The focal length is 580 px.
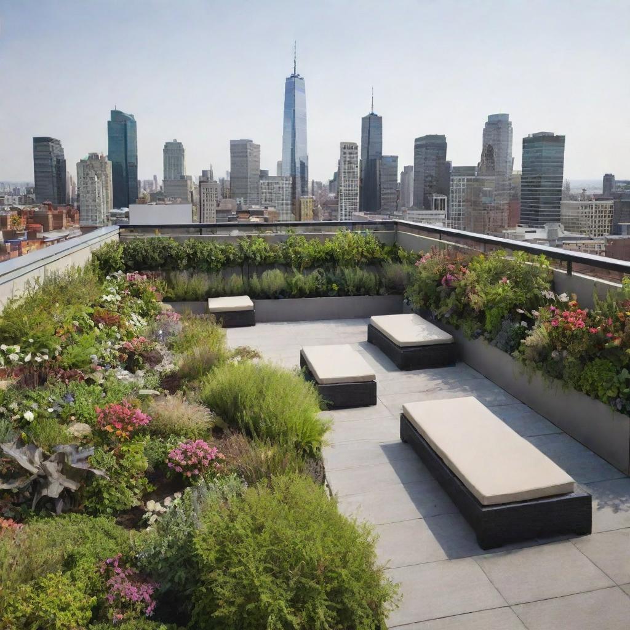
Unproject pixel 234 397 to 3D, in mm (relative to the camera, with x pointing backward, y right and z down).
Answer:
(-4195, -585, 594)

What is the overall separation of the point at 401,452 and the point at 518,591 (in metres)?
1.55

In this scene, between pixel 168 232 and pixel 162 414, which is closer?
pixel 162 414

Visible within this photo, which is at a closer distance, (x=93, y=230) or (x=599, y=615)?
(x=599, y=615)

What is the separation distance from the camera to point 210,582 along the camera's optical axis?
2291 millimetres

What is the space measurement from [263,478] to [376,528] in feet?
2.39

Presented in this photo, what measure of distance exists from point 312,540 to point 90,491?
1.32 metres

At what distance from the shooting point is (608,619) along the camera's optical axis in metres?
2.43

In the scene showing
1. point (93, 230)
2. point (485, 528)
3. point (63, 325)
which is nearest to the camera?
point (485, 528)

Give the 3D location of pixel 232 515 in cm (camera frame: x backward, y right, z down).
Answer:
(-253, -36, 88)

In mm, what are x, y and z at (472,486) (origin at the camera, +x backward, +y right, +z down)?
(-3021, 822, 892)

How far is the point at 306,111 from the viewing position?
78.1 metres

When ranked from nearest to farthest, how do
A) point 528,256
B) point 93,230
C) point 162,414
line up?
1. point 162,414
2. point 528,256
3. point 93,230

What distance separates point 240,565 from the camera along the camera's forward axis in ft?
7.31

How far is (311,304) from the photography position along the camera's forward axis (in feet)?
28.3

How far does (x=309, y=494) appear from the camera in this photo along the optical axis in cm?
264

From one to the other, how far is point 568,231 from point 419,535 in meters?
8.66

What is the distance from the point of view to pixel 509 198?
21.0 m

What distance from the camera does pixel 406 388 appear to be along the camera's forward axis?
5488 mm

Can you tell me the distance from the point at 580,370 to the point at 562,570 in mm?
1786

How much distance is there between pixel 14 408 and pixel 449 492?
104 inches

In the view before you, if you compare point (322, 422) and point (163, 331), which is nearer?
point (322, 422)

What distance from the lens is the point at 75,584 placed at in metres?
2.27
